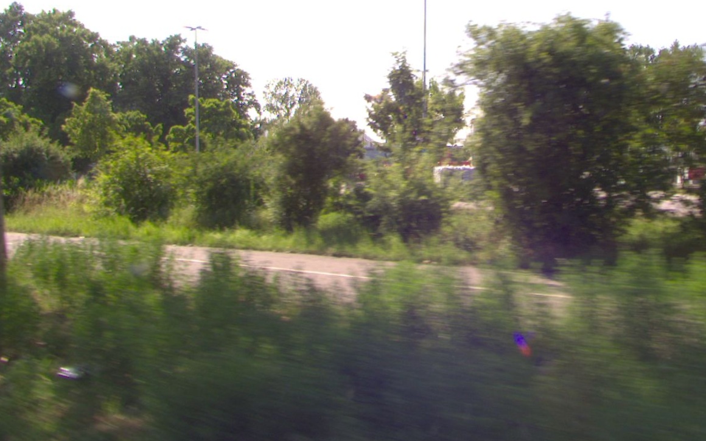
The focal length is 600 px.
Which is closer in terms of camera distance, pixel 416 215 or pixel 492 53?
pixel 492 53

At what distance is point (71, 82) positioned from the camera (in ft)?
231

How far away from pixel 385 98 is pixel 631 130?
12.6 meters

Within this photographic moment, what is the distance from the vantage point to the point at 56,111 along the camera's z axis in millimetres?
72644

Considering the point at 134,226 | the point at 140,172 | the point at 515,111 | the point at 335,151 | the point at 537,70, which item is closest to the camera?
the point at 537,70

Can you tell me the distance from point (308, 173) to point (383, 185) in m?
2.62

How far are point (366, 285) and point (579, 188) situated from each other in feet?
13.0

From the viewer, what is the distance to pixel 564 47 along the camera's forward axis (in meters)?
9.35

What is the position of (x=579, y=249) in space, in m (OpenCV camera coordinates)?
(3.53, 0.44, 8.99)

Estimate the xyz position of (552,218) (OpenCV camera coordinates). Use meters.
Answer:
(3.36, -0.02, 9.71)

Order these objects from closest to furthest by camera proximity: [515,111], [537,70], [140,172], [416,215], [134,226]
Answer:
[537,70], [515,111], [416,215], [134,226], [140,172]

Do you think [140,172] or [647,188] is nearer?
[647,188]

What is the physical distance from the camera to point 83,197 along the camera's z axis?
2108 centimetres

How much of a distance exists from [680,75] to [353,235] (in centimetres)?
685

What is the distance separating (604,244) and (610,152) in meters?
1.87

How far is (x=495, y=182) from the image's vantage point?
31.1 ft

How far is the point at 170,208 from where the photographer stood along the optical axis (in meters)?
17.6

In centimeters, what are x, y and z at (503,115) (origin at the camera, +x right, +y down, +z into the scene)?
(255, -171, 981)

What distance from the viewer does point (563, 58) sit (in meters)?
9.03

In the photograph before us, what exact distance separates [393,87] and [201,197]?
27.4 ft

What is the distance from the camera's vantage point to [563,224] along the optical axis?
9.39 meters

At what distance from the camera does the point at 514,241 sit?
30.3ft

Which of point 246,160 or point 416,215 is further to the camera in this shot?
point 246,160
